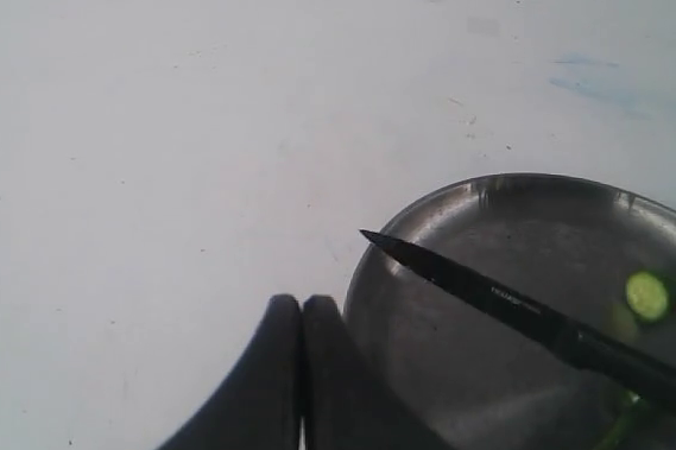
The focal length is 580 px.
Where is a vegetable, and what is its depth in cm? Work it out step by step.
Location: (645, 289)
Endpoints: (632, 310), (661, 281)
Size in the image = sqrt((661 - 632)^2 + (310 - 281)^2) = 41 px
Actual size: about 2.2 cm
Distance = focal length * actual size / size in the image = 580 * 2.2 / 41 = 31.1 cm
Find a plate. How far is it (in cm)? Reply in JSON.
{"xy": [563, 239], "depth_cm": 37.6}
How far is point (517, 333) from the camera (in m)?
0.327
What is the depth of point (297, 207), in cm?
39.2
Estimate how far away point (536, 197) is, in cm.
39.4
